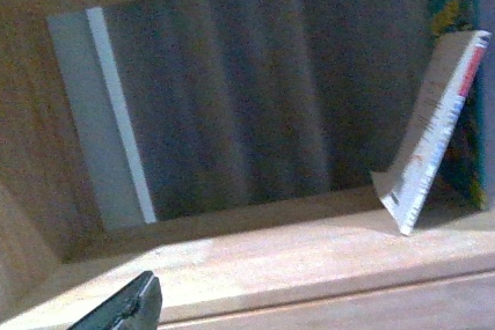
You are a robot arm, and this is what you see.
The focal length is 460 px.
[request] How far away is the books @ (488, 95) from the hand's fingertips, in mm? Digits only.
[reply] 420
